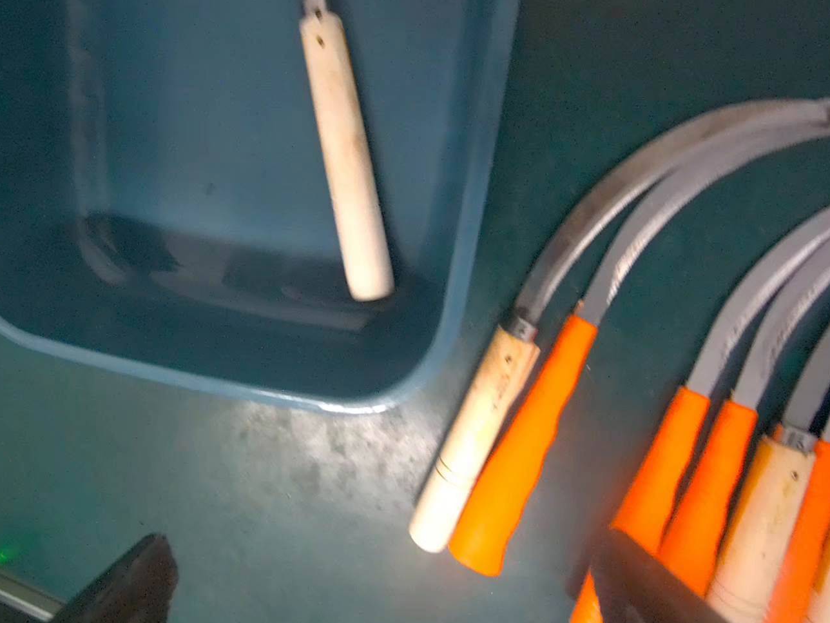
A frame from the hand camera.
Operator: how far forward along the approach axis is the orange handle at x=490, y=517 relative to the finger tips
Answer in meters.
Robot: 0.106 meters.
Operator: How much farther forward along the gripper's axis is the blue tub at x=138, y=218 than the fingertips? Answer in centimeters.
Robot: 19.4 centimeters.
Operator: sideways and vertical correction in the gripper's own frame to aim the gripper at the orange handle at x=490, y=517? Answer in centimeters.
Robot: Right 6.7 centimeters, then down 11.0 centimeters.
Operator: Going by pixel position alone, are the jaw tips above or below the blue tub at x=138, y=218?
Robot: Below.
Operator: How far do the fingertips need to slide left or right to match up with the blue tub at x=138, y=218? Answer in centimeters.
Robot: Left 13.9 centimeters.
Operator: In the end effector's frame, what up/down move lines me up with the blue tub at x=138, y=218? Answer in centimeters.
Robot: Up 2.2 centimeters.
